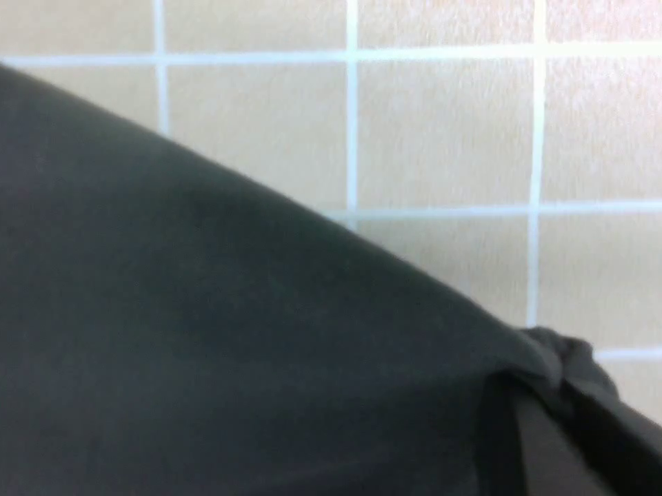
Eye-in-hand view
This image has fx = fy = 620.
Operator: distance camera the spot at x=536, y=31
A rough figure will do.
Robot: 158 mm
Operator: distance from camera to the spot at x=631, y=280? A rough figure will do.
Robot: 169 mm
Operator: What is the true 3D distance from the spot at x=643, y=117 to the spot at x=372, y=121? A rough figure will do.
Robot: 70 mm
